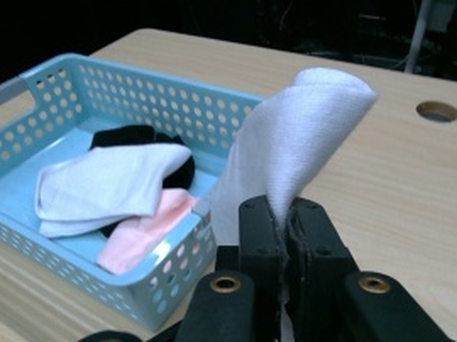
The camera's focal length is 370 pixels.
**Question:** Depth of the pink cloth @ column 139, row 232 from the viewer?
**Answer:** 0.311m

**Question:** The white cloth @ column 99, row 188 — how long is it?
**Answer:** 0.137m

**Question:** Estimate the distance between the camera and the white cloth @ column 99, row 188.
**Answer:** 0.333m

